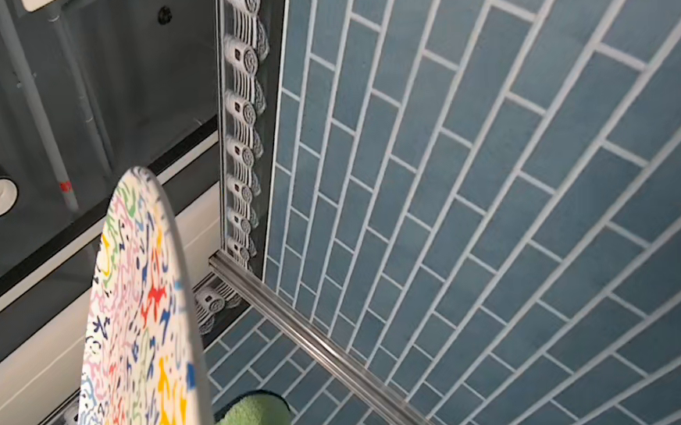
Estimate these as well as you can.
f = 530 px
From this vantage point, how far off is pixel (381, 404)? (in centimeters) 89.0
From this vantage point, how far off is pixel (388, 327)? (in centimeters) 80.7
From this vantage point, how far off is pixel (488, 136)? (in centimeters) 55.7
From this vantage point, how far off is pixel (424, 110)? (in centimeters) 58.0
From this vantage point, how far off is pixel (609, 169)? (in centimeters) 51.2
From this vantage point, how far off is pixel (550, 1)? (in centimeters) 46.8
